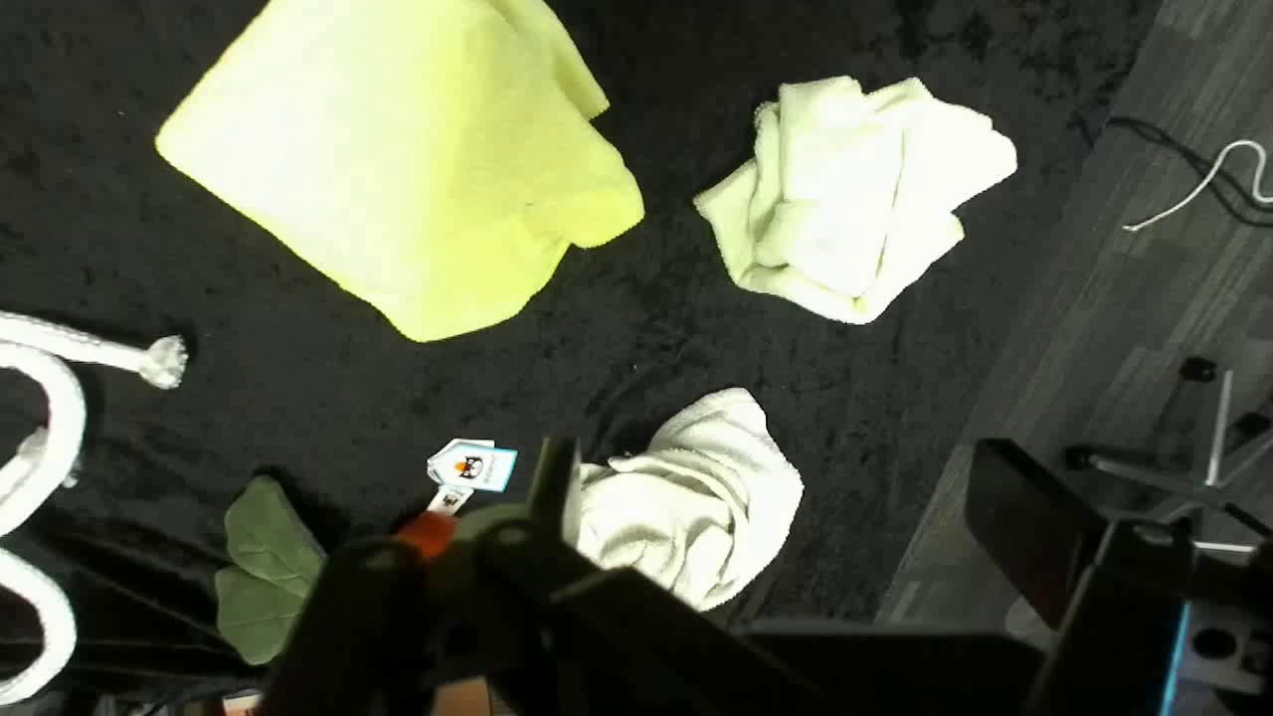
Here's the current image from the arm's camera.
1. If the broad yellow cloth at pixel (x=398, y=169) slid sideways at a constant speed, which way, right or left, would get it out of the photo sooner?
left
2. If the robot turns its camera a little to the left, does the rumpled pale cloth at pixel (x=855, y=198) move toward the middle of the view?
no
